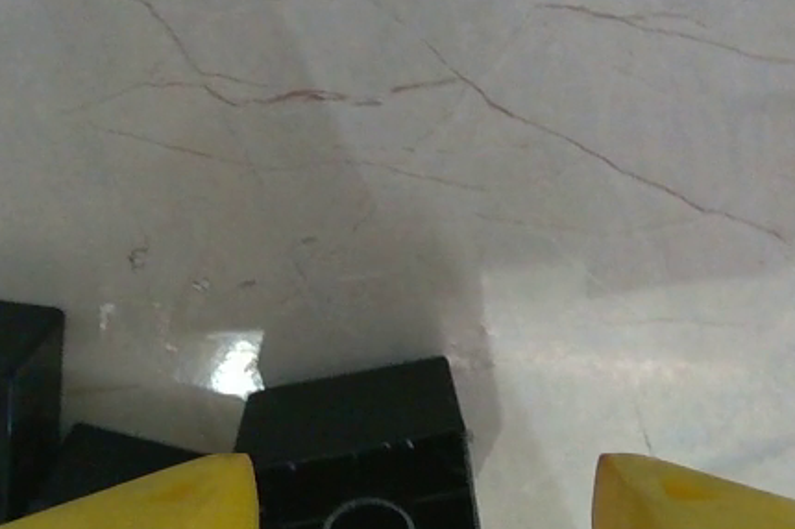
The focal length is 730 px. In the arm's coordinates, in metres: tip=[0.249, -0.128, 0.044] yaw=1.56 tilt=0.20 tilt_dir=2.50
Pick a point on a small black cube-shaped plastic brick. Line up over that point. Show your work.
Small black cube-shaped plastic brick: pixel (368, 496)
Where the gripper would land: (417, 456)
Error right in the picture: about -0.007 m
Error up in the picture: about -0.005 m
Picture right, in the arm's axes = (cos(yaw), sin(yaw)) = (cos(1.56), sin(1.56)) = (0.011, 1.000)
Picture up, in the arm's axes = (-sin(yaw), cos(yaw)) = (-1.000, 0.011)
Move = error right * picture right + error up * picture up = -0.007 * (0.011, 1.000) + (-0.005) * (-1.000, 0.011) = (0.005, -0.007) m
Target = tip + move = (0.249, -0.128) + (0.005, -0.007) = (0.254, -0.135) m
Length of the move = sqrt(0.005^2 + (-0.007)^2) = 0.009 m
Lined up already (within 0.02 m)? 0.009 < 0.02, so yes
